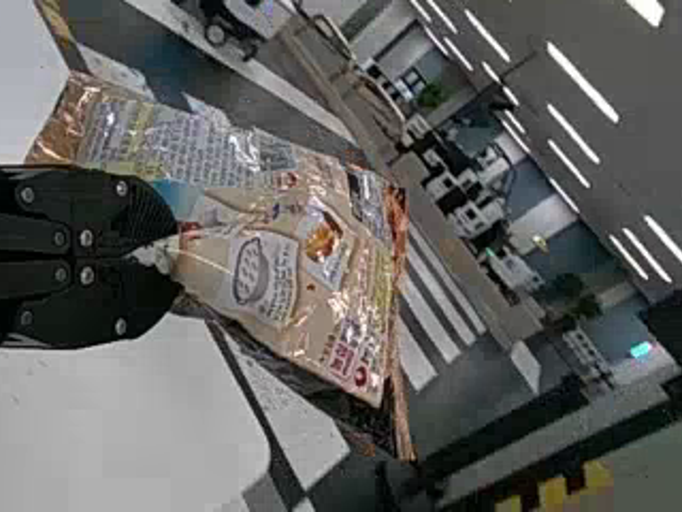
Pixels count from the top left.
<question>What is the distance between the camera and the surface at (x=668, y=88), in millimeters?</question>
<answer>approx. 3972 mm</answer>
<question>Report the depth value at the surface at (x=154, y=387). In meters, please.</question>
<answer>approx. 0.409 m</answer>
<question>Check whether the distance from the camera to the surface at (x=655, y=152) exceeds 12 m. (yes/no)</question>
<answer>no</answer>
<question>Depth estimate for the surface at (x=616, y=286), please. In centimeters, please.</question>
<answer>approx. 1258.3 cm</answer>
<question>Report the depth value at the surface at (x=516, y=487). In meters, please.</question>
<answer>approx. 1.148 m</answer>
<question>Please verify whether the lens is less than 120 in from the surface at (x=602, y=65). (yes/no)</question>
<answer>no</answer>
